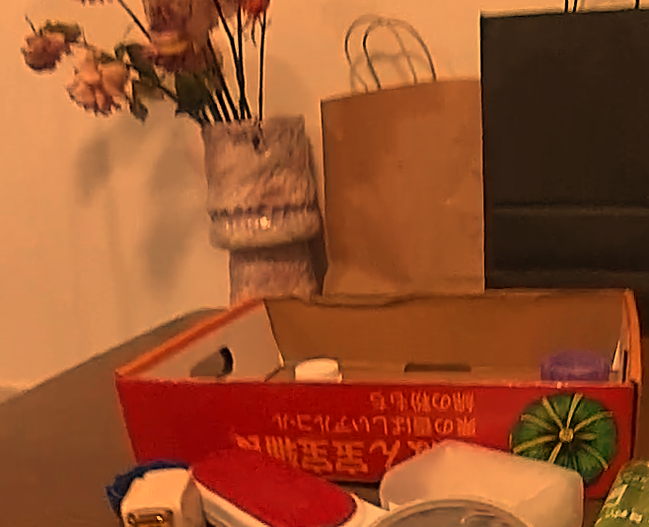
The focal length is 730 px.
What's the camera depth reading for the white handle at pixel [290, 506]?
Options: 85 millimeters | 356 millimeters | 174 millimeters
356 millimeters
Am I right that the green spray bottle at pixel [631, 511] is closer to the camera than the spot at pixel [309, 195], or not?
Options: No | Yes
Yes
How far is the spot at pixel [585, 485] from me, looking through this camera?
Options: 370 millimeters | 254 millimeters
370 millimeters
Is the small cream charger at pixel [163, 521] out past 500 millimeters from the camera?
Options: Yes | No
No
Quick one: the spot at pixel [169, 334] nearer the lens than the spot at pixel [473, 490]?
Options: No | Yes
No
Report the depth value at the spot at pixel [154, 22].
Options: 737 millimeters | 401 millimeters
737 millimeters
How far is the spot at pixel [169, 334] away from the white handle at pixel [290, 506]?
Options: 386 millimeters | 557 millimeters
557 millimeters
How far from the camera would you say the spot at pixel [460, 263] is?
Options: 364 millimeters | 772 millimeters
772 millimeters
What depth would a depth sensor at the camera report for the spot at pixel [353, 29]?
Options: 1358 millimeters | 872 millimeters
872 millimeters
